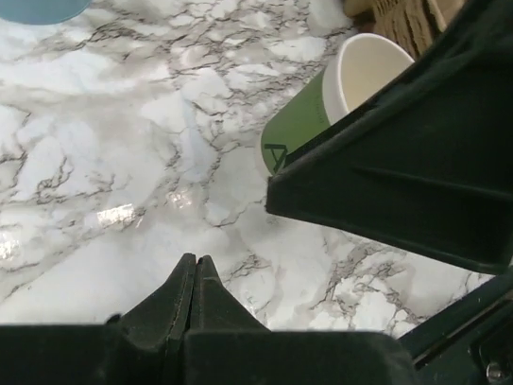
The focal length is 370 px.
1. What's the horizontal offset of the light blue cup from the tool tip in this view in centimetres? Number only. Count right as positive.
-11.4
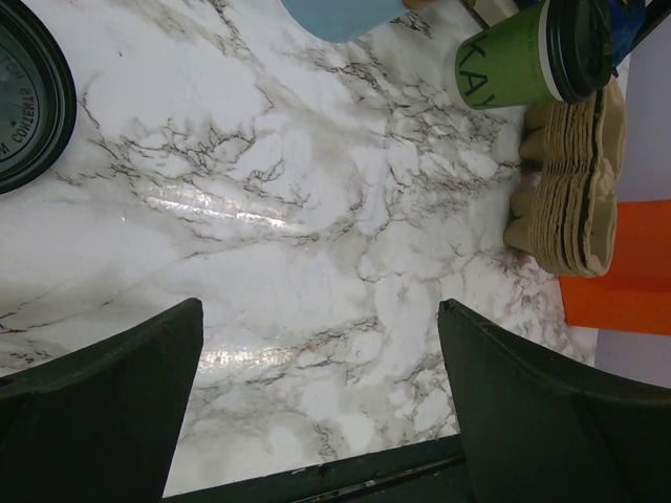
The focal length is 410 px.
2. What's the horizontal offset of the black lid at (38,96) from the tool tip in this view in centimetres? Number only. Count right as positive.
-13.0
